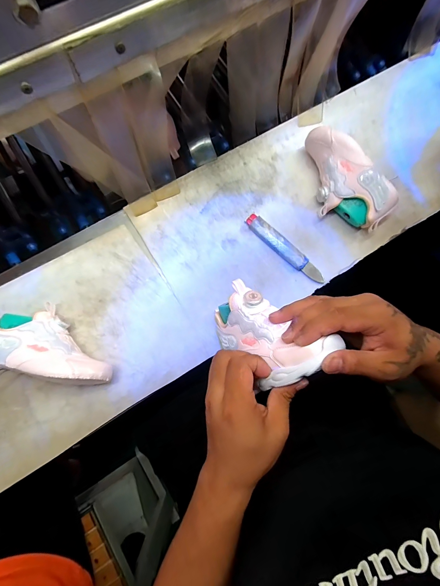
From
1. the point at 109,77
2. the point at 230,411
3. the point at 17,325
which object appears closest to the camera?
the point at 230,411

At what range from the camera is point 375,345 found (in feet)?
0.88

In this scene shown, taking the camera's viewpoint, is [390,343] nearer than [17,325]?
Yes

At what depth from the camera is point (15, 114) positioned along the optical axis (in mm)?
275

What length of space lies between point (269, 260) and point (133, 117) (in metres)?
0.28

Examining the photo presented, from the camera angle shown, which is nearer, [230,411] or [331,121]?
[230,411]

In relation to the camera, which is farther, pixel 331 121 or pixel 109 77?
pixel 331 121

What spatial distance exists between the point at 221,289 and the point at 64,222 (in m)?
0.33

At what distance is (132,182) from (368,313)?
15.02 inches

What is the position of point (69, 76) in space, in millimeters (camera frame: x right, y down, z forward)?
(-147, -212, 269)

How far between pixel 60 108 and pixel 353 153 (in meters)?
0.40

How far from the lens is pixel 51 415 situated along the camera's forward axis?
0.40 meters

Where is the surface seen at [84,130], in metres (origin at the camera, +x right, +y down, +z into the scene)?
(-0.159, -0.191, 0.324)

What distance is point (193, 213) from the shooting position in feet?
1.56

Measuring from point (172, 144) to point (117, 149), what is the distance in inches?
6.66

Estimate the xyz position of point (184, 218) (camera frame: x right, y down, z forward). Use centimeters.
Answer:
(-6.1, -12.9, 47.5)

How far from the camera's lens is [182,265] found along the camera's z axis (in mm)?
456

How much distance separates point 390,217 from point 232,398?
433mm

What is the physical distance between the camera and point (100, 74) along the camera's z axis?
0.28m

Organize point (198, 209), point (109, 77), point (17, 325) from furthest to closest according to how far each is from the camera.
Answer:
point (198, 209)
point (17, 325)
point (109, 77)

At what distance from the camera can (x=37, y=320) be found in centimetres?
39.1

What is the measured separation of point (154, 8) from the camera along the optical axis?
0.861 feet

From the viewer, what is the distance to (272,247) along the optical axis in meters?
0.47
